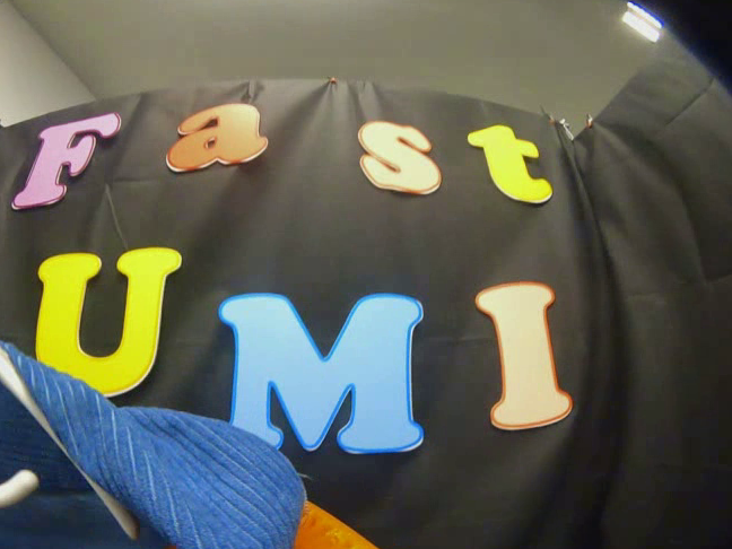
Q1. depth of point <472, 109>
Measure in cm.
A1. 91.0 centimeters

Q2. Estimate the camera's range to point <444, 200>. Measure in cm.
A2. 72.4 centimeters

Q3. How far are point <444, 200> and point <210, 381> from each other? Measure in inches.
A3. 23.2 inches

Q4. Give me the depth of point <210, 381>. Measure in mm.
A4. 510 millimeters

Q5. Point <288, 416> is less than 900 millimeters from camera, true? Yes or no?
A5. Yes

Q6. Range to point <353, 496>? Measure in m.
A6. 0.456 meters

